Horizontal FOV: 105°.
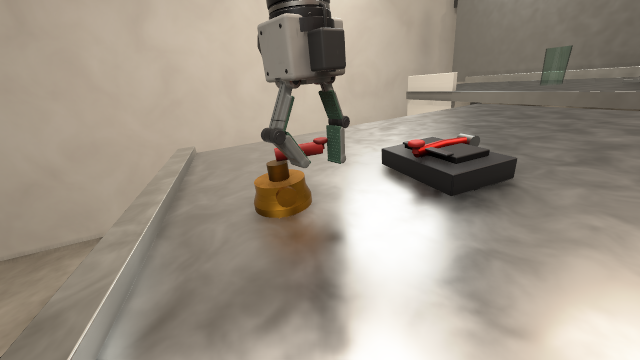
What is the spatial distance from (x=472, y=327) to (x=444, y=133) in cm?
54.5

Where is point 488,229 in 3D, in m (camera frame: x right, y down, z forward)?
(0.166, 0.049, 0.245)

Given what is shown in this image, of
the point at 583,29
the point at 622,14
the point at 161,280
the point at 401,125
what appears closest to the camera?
the point at 161,280

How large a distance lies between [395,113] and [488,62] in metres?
0.88

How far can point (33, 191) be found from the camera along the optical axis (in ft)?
5.94

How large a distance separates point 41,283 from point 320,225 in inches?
89.75

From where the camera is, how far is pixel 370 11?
219.9cm

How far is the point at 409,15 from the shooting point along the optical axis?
2.33 metres

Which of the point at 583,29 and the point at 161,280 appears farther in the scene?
the point at 583,29

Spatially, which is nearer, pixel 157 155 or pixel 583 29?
pixel 583 29

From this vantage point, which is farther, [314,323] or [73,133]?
[73,133]

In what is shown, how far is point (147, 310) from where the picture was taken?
197 mm

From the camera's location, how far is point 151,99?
73.71 inches

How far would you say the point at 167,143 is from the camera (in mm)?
2000

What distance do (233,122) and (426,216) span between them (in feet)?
6.86

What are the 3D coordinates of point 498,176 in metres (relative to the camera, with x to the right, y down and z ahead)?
(0.238, -0.005, 0.331)

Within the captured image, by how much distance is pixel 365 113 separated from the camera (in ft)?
8.19

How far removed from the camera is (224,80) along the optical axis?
6.538 feet

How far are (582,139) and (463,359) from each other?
1.802ft

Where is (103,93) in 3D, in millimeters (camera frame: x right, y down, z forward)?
(-1538, -615, 1768)

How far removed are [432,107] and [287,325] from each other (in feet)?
6.24

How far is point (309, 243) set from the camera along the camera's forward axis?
25.6 centimetres

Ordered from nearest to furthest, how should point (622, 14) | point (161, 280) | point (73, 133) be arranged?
point (161, 280) → point (622, 14) → point (73, 133)
